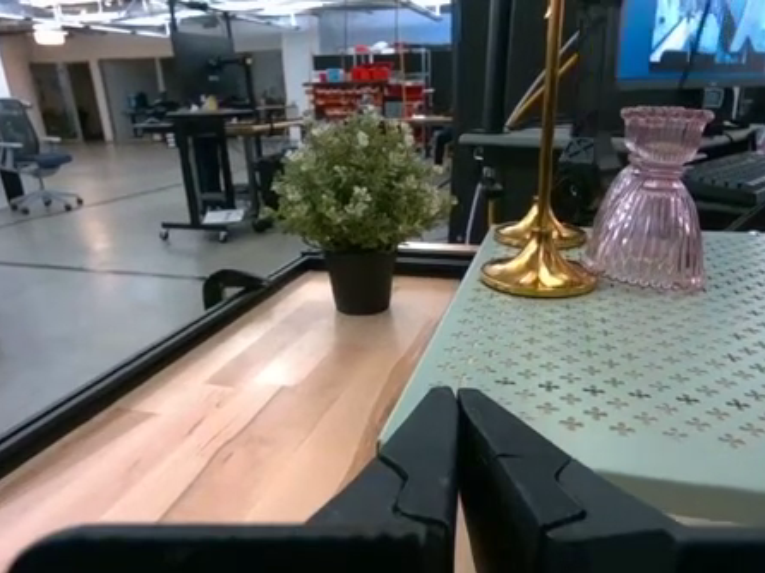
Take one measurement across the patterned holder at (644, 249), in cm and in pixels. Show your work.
Physical span ≈ 9.9 cm
Edge pixels: (643, 286), (653, 106)
Apparent span = √((653 − 643)² + (286 − 106)²) = 180 px
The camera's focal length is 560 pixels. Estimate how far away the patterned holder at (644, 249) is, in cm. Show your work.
Depth = focal length × physical span ÷ apparent span = 560 × 9.9 ÷ 180 = 30.8 cm
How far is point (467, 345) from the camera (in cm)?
25.2
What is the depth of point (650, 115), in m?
0.303
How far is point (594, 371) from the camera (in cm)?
22.9
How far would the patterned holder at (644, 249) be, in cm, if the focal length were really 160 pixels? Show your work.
Depth = focal length × physical span ÷ apparent span = 160 × 9.9 ÷ 180 = 8.8 cm
